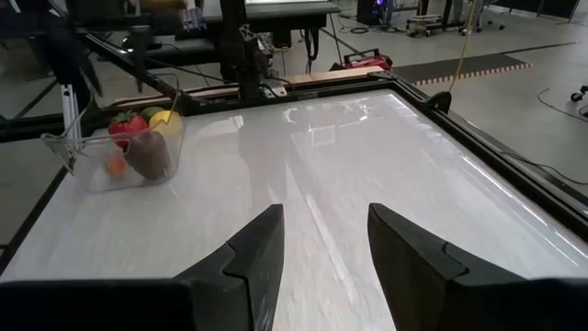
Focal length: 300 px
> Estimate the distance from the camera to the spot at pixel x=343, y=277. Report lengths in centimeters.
35.5
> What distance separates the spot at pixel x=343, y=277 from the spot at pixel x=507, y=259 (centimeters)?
20.3
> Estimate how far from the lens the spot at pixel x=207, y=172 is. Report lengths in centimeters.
53.7
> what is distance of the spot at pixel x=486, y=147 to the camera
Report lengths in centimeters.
53.6
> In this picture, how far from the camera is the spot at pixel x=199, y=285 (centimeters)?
3.9
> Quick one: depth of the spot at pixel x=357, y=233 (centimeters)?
40.9
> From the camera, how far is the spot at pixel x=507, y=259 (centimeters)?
36.3
